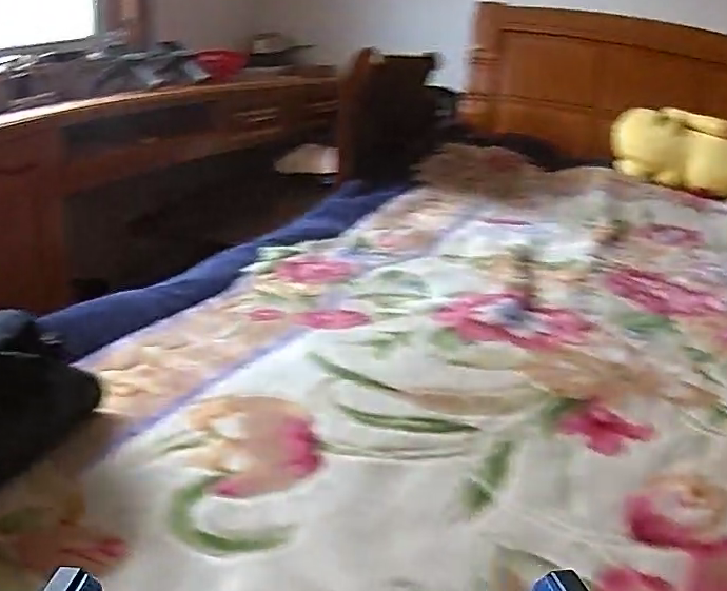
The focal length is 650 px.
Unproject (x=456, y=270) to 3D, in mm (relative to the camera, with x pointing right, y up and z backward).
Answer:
(118, 34, -855)

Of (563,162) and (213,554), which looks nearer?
(213,554)

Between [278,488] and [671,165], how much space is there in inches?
49.50

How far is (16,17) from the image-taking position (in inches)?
60.87

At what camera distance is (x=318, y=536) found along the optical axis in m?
0.36

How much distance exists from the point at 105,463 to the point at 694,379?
0.51m

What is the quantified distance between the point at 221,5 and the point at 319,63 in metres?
0.38

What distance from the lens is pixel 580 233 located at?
1.08 metres

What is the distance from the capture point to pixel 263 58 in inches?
82.94

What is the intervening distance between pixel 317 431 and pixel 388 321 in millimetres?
228

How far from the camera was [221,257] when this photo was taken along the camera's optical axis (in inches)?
35.05

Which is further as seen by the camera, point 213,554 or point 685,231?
point 685,231

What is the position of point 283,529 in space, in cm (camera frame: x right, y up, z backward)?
(-4.5, -13.3, -36.7)

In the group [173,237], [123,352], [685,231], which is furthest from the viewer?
[173,237]

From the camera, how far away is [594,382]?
0.56m

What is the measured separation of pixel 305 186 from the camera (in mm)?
1594

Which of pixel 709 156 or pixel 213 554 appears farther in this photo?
pixel 709 156

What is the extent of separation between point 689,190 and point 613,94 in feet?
1.28

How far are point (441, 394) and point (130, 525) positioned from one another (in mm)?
269

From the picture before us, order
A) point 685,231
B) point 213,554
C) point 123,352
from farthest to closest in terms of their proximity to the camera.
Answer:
point 685,231 → point 123,352 → point 213,554

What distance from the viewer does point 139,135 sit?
1.42 m

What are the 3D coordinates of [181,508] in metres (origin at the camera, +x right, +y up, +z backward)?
(-0.109, -0.126, -0.380)

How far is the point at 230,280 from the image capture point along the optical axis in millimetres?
818
